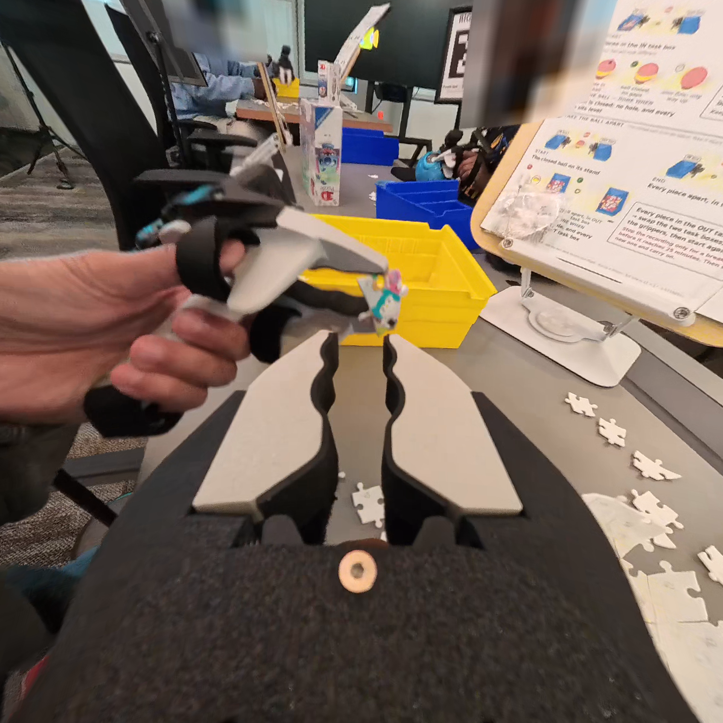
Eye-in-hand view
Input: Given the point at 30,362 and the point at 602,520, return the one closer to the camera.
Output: The point at 30,362.
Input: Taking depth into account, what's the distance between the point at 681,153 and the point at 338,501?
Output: About 19.4 inches.
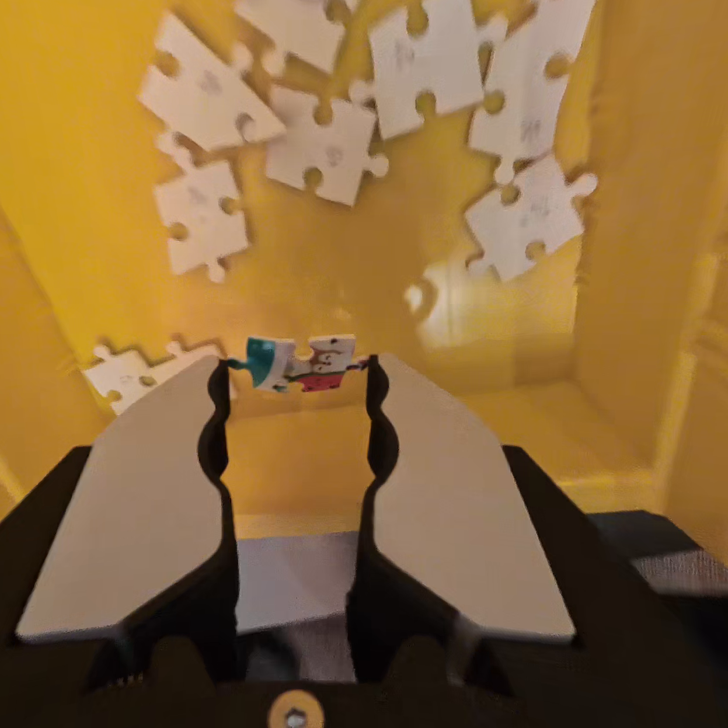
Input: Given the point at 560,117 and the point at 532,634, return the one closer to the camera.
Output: The point at 532,634.
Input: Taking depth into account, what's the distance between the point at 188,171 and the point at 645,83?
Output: About 4.6 inches.
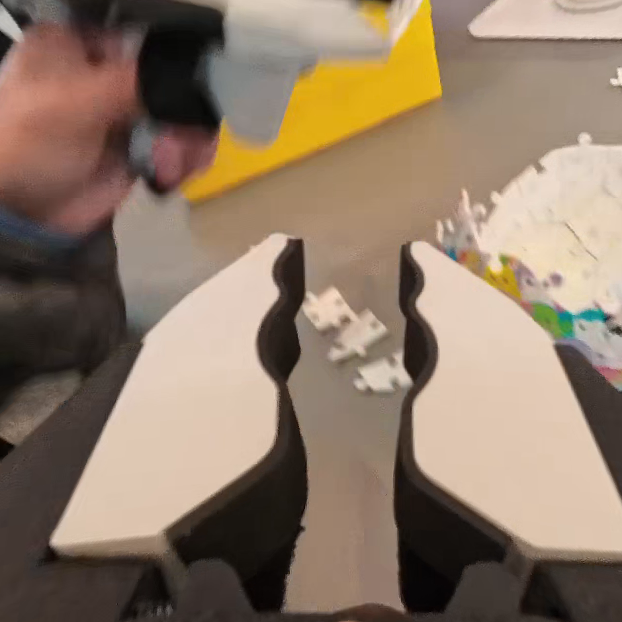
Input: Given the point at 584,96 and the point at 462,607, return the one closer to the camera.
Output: The point at 462,607.
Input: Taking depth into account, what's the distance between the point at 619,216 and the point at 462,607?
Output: About 10.6 inches.
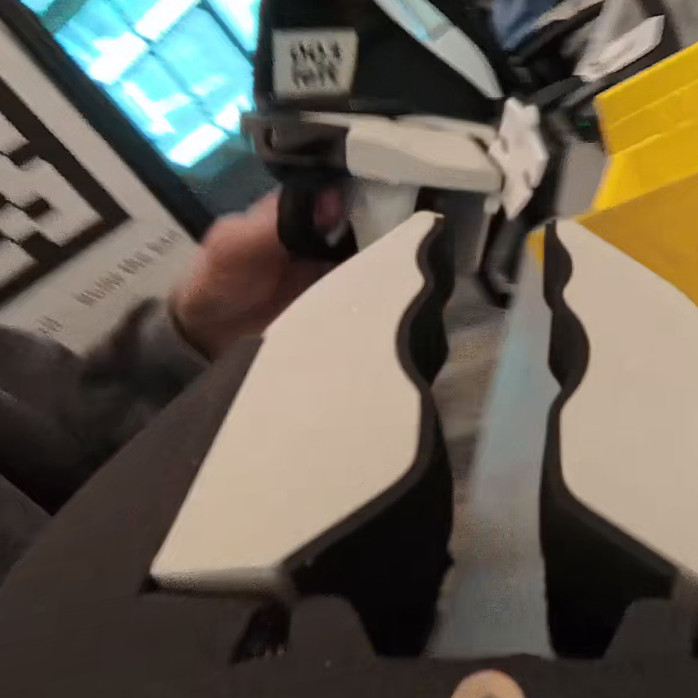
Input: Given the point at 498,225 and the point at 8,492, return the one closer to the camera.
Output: The point at 8,492.
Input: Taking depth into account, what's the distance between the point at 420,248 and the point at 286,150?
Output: About 5.3 inches.
